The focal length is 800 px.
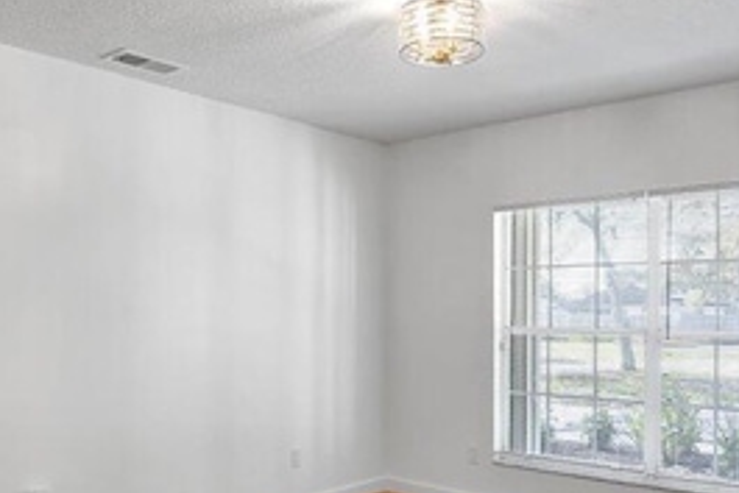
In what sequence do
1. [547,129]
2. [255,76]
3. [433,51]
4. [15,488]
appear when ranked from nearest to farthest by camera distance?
1. [433,51]
2. [15,488]
3. [255,76]
4. [547,129]

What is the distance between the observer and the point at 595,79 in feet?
13.6

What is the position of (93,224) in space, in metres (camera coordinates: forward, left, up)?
(3.87, 1.35, 0.10)

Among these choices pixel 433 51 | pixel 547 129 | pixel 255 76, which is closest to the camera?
pixel 433 51

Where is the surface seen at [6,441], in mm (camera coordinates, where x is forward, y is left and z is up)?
(3458, 1619, -874)

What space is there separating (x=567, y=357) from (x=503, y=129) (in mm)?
1468

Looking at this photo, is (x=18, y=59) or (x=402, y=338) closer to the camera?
(x=18, y=59)

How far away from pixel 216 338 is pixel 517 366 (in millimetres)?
1916

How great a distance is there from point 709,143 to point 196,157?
2.70 m

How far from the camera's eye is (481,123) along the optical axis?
513 centimetres

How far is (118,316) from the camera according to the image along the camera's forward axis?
12.9 feet

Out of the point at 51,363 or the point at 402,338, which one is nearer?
the point at 51,363

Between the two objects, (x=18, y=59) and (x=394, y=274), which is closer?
(x=18, y=59)

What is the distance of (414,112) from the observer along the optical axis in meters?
4.84

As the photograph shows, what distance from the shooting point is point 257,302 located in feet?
15.4

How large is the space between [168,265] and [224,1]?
1.60 metres

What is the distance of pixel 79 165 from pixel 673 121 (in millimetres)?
3057

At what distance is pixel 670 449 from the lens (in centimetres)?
433

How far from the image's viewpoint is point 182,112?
4341 mm

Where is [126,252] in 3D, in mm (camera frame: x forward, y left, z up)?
(4010, 1229, -37)

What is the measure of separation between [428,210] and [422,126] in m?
0.57

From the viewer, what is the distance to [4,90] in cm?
358

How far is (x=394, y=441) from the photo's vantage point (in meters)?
5.47
